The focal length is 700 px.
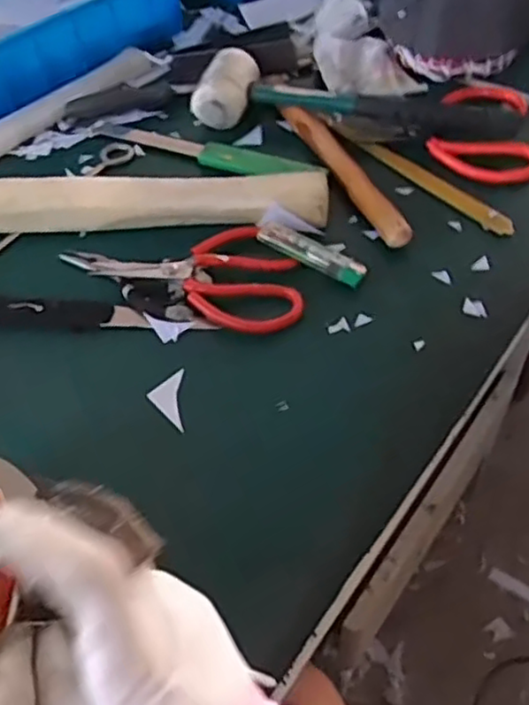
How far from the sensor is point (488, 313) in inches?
20.04

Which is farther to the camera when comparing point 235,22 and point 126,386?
point 235,22

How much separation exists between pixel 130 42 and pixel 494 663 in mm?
959

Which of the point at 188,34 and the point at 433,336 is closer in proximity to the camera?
the point at 433,336

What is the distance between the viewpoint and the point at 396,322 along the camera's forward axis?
0.51 metres

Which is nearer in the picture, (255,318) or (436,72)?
(255,318)

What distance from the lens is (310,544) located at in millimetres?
423

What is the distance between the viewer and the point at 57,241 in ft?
1.87

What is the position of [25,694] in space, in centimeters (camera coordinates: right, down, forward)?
(-8.1, 11.5, 24.3)

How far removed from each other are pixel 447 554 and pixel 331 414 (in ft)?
2.51

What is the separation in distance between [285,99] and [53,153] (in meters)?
0.22

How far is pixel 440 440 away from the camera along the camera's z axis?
0.45 m

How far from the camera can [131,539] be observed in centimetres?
25.1

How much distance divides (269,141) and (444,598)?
2.545 ft

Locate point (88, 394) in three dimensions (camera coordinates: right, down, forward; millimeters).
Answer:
(-119, 29, 475)

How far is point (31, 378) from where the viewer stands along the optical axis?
480 mm

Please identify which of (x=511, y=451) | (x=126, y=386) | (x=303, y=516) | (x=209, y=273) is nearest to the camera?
(x=303, y=516)

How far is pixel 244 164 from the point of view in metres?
0.60

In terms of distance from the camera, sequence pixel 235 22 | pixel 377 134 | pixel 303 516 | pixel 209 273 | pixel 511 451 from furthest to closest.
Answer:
pixel 511 451, pixel 235 22, pixel 377 134, pixel 209 273, pixel 303 516

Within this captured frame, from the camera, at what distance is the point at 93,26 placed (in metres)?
0.67

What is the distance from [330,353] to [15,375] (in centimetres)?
21.8

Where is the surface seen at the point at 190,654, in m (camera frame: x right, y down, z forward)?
(-0.027, 0.108, 0.260)
